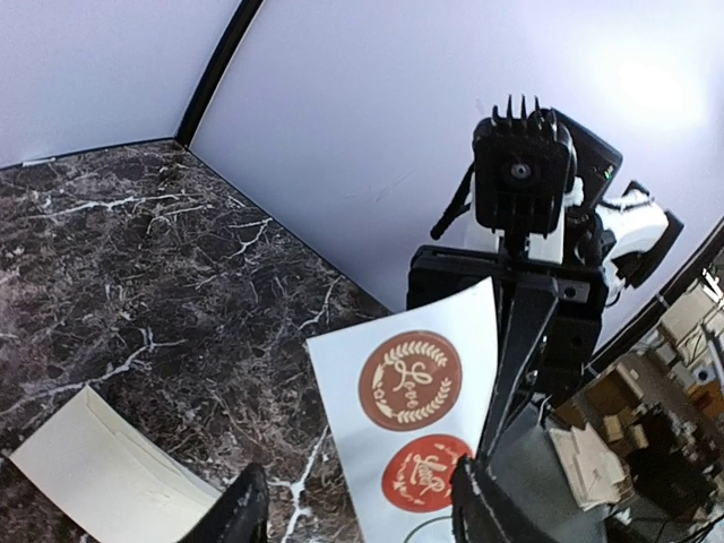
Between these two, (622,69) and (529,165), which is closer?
(529,165)

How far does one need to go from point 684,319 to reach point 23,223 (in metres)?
5.79

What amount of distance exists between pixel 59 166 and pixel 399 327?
63.0 cm

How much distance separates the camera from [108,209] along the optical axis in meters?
0.49

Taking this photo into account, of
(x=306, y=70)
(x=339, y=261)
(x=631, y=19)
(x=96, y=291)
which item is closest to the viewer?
(x=96, y=291)

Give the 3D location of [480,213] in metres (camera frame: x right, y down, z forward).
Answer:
(0.052, -0.024, 0.152)

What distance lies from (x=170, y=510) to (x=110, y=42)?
25.54 inches

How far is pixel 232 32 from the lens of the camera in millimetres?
681

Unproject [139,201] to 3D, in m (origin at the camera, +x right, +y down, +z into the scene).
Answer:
(-0.334, -0.112, 0.540)

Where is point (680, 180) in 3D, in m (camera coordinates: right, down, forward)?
(0.598, -0.169, 0.517)

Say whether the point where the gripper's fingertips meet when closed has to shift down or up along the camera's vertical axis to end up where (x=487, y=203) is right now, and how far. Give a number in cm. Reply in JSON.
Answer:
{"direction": "up", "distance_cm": 8.2}

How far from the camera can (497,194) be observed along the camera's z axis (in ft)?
0.46

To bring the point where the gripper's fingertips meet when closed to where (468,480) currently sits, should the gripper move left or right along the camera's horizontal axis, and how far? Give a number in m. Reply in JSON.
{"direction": "right", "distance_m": 0.024}

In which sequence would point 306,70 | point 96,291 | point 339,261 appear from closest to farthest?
1. point 96,291
2. point 306,70
3. point 339,261

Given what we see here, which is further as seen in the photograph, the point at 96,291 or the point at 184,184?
the point at 184,184

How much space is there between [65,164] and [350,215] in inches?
21.11

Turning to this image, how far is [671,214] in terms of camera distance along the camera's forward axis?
1.205 ft

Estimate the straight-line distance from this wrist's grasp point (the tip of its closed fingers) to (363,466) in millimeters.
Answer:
19

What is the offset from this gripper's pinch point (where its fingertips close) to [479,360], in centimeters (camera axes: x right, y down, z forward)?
(3.8, -2.6, 2.5)

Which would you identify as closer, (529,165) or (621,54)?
(529,165)

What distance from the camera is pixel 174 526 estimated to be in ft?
0.84

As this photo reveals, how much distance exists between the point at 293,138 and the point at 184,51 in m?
0.29

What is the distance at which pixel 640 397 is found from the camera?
8.830ft

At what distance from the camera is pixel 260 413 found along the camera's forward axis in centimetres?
40.4

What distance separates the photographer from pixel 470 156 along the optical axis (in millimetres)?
650

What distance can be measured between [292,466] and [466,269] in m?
0.31

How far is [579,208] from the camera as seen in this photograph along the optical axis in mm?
212
